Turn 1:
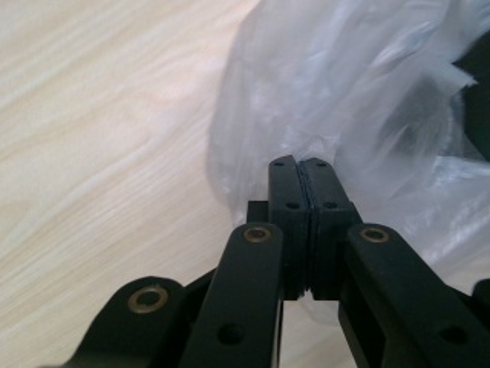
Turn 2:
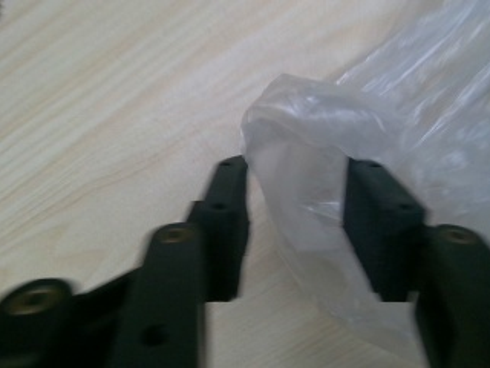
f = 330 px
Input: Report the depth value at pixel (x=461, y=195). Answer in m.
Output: 0.116
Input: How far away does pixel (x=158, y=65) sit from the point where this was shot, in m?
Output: 0.158
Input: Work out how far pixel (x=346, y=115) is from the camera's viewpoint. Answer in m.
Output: 0.118
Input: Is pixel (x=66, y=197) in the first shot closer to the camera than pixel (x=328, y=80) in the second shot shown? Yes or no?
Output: no
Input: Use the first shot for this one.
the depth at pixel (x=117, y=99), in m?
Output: 0.175
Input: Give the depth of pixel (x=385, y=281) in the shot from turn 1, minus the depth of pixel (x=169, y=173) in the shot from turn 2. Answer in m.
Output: -0.093
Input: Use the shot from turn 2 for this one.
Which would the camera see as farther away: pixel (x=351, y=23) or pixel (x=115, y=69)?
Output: pixel (x=115, y=69)
